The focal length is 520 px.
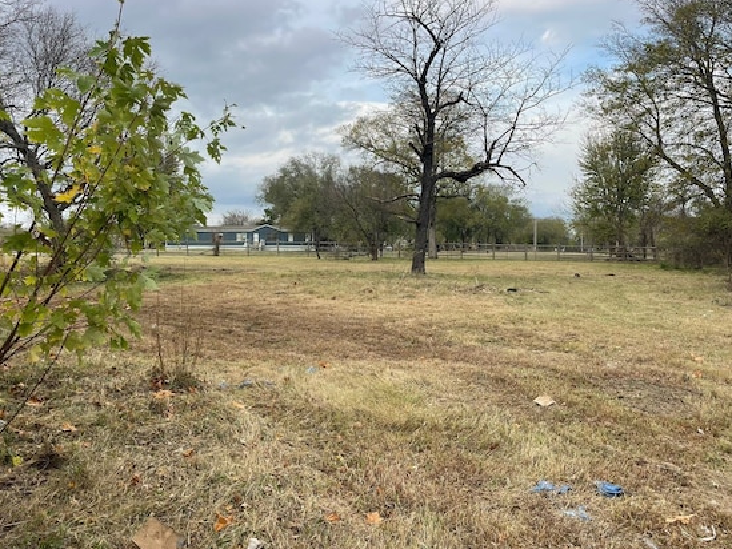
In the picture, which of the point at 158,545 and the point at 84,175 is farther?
the point at 158,545

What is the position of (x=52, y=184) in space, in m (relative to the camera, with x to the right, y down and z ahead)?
(-1.08, -0.31, 1.77)

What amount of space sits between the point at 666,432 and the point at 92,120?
3.92m

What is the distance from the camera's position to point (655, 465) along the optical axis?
3.10m

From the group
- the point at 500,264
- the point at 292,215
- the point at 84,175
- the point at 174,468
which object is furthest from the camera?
the point at 292,215

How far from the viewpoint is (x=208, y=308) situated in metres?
9.86

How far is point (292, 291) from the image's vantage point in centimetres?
1328

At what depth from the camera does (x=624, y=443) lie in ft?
11.3

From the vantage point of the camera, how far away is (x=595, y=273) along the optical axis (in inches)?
852

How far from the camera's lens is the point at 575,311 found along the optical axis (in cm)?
979

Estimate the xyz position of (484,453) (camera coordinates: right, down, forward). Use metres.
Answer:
(0.72, 1.09, 3.19)

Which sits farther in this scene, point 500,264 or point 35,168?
point 500,264

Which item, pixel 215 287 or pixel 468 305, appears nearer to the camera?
pixel 468 305

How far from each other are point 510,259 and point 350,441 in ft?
120

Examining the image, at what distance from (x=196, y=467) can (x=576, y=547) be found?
187cm

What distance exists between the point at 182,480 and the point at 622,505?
7.20ft

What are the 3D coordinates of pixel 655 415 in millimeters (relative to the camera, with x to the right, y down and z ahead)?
(2214, 1074, 4013)

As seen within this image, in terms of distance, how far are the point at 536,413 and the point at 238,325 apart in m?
5.08

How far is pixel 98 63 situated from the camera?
1.67m

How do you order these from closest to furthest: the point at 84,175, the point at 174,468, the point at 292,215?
the point at 84,175 → the point at 174,468 → the point at 292,215

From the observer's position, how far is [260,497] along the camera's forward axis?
251 centimetres

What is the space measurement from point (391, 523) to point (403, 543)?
0.48ft

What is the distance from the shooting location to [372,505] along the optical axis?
2.54m
